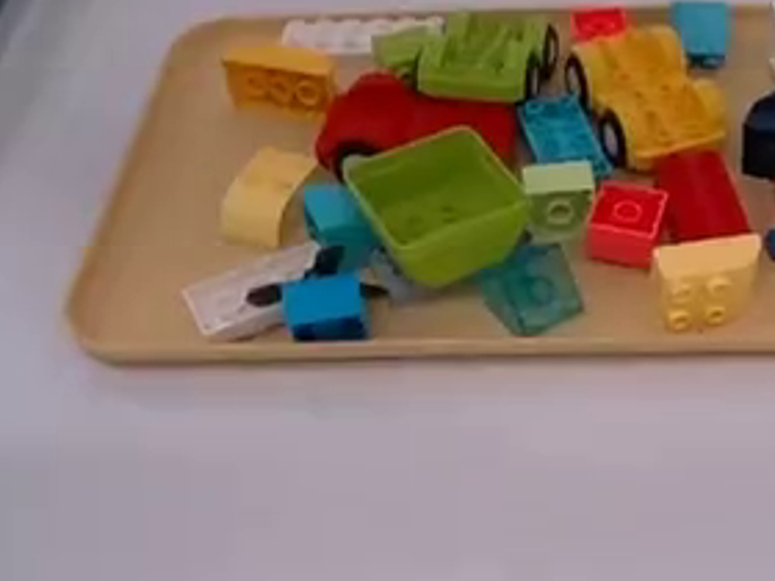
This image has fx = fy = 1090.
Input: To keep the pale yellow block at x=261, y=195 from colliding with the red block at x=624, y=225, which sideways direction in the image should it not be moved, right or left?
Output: Right.
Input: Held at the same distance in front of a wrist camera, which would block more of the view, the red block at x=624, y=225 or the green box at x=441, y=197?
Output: The green box.
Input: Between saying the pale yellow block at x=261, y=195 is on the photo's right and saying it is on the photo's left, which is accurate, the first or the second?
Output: The second.
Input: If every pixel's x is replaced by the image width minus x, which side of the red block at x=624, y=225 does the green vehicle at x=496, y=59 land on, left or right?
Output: Right.
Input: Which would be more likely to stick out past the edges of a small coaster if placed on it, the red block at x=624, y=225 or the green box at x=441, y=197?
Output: The green box.
